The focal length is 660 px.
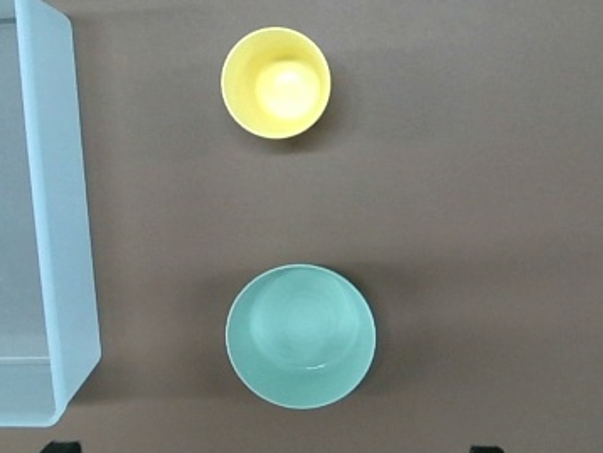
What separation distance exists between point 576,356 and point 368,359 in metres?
0.182

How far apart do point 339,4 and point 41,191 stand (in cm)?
26.9

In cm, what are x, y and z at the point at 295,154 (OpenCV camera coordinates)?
(-0.5, -6.0, 54.2)

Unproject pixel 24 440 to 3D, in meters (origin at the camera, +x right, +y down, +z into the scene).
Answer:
(-0.253, 0.195, 0.605)

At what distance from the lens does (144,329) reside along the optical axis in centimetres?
57.8

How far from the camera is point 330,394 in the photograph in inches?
21.19

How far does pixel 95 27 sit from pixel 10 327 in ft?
0.894

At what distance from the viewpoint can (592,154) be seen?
0.524 meters

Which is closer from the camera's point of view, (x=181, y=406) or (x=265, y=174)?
(x=265, y=174)

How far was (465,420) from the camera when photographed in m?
0.570

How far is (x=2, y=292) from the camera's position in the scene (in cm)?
58.1

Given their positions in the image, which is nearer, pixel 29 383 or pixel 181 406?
pixel 29 383

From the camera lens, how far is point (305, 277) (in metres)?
0.557

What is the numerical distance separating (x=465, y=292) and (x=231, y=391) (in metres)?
0.222

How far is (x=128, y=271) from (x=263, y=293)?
119mm

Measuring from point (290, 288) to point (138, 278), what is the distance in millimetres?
132

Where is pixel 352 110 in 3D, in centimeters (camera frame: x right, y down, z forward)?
(4.2, -9.5, 53.3)

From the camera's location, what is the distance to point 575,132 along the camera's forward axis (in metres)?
0.522

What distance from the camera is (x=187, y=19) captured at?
1.739ft

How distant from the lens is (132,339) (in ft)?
1.905

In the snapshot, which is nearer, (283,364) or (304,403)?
(304,403)
